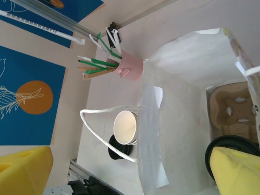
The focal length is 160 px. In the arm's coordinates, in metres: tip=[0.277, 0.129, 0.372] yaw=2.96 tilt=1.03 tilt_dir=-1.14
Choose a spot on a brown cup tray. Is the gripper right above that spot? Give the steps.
Brown cup tray: pixel (231, 107)
Spot straight below the gripper: (248, 150)
Gap right in the picture ~ -0.015 m
Gap up in the picture ~ 0.096 m
Picture right, in the arm's axes = (cos(yaw), sin(yaw)) = (cos(2.96), sin(2.96)) = (-0.984, 0.181)
Picture up, in the arm's axes = (-sin(yaw), cos(yaw)) = (-0.181, -0.984)
Move = gap right * picture right + gap up * picture up = -0.015 * (-0.984, 0.181) + 0.096 * (-0.181, -0.984) = (-0.003, -0.097) m
Target = tip + move = (0.277, 0.129) + (-0.003, -0.097) = (0.274, 0.032) m
Distance to move = sqrt((-0.003)**2 + (-0.097)**2) = 0.097 m
Lined up (within 0.02 m)? 0.097 >= 0.02, so no
